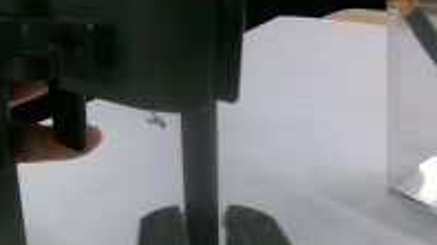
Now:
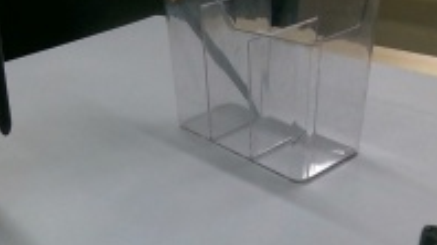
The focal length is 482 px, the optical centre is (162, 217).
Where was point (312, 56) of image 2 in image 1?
out of view
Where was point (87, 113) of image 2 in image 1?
[240, 167]
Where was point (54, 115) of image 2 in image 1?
hidden
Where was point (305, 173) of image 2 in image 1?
out of view
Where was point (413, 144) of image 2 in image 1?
out of view
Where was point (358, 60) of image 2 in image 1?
out of view
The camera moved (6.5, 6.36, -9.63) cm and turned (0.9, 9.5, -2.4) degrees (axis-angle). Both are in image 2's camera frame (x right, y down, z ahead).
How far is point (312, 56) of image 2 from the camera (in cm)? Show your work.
Same point in image 1: out of view, so can't triangulate
Depth by eye ≈ 24.5 cm
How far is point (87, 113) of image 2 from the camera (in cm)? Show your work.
Same point in image 1: (240, 167)
Lens distortion: small
Without the rotation = (240, 167) rotated by (-0.9, -9.5, 2.4) degrees = (161, 177)
Parallax in x = 161 − 87 = 74 px
Pixels from centre = 161 − 162 = -1 px
Depth = (focal length × move right − pixels from centre × move ahead) / parallax = (482 × 6.5 − (-1) × (-9.63)) / 74 = (3133 − 9.63) / 74 = 3123.37 / 74 = 42.2 cm
